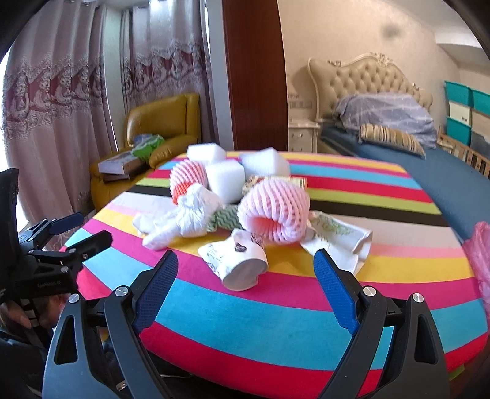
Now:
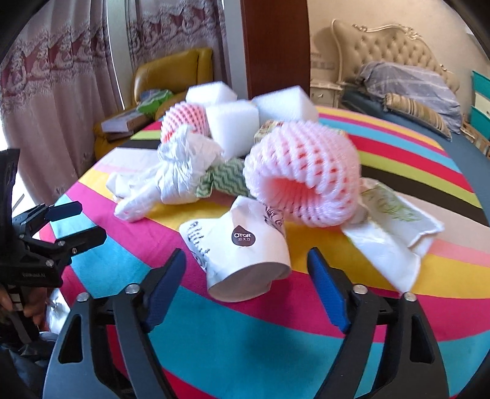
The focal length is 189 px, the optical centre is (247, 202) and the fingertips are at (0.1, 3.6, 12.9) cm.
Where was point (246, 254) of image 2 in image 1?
[242, 255]
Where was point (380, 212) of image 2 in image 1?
[326, 231]
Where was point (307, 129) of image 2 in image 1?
[272, 188]
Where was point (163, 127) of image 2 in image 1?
[171, 179]
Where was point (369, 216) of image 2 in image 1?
[316, 234]
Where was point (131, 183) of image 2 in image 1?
[156, 222]
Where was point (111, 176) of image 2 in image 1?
[136, 216]
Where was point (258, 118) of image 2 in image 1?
[244, 174]
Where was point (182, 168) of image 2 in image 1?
[197, 212]
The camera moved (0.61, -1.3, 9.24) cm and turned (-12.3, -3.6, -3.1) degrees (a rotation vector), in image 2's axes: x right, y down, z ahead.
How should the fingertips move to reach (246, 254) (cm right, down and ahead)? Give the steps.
Same point in image 1: (242, 255)
Lens distortion: small
With the camera's turn undone = (242, 255) rotated by (12.3, 3.6, 3.1) degrees = (252, 213)
Disparity in y = 213 - 254 = -41 px
Pixels from centre = 213 - 202 = 11 px
Depth = (focal length · move down - pixels from centre · move ahead) / disparity = (189 · (-1.3) - 11 · 9.24) / (-41) = (-245.7 - 101.64) / (-41) = -347.34 / (-41) = 8.5 cm
Right of the camera = (x - centre x) · depth / focal length = (246 - 247) · 8.5 / 189 = 0.0 cm
Down from the camera = (y - centre y) · depth / focal length = (254 - 202) · 8.5 / 189 = 2.3 cm
From the fingertips = (right, down, depth) - fingertips = (0.0, 2.3, 8.5) - (0.1, 3.6, 12.9) = (-0.1, -1.3, -4.4) cm
Is that point where the fingertips would close? no
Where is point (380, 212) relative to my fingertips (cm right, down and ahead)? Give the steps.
Same point in image 1: (326, 231)
Lens distortion: too large to triangulate
Estimated depth ≈ 11.3 cm
Right of the camera ≈ 9.8 cm
Down from the camera ≈ 0.8 cm
From the fingertips = (right, down, depth) - fingertips = (9.8, 0.8, 11.3) - (0.1, 3.6, 12.9) = (9.7, -2.8, -1.6) cm
Is that point where the fingertips would close? no
